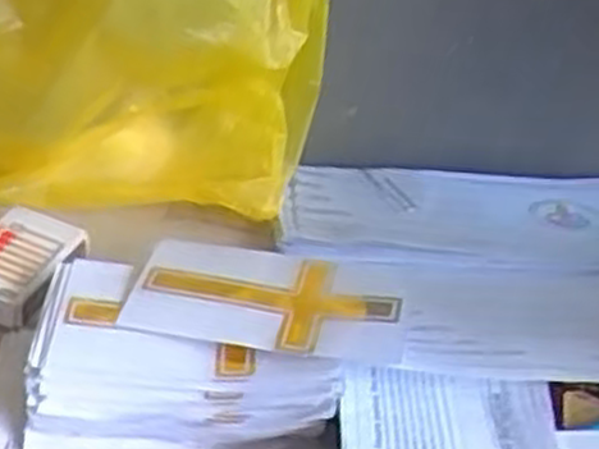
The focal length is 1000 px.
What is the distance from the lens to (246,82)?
17.24 inches

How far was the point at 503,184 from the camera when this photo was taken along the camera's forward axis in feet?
1.749

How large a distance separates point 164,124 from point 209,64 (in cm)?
4.3

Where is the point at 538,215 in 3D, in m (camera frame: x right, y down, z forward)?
(0.119, -0.005, 0.505)

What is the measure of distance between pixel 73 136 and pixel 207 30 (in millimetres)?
83

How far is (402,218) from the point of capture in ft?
1.573

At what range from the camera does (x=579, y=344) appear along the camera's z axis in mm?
408

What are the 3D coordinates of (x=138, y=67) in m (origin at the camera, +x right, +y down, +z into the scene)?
(-0.069, -0.067, 0.420)

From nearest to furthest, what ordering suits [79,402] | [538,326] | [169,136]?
[79,402]
[538,326]
[169,136]

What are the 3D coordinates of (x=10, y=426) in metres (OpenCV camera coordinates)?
(-0.103, 0.072, 0.354)

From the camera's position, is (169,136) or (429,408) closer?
(429,408)

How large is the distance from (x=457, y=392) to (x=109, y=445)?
125 millimetres

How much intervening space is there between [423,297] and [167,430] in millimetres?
123

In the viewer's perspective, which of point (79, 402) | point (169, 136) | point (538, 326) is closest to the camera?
point (79, 402)

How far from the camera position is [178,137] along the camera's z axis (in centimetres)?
45.9

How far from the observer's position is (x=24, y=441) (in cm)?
34.8

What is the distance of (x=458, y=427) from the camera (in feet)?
1.145

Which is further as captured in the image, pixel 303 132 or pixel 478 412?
pixel 303 132

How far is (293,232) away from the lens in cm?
44.9

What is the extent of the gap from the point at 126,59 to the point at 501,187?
218mm

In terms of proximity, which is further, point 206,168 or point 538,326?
point 206,168

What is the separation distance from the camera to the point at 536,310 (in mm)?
427

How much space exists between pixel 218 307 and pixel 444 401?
8.8 centimetres
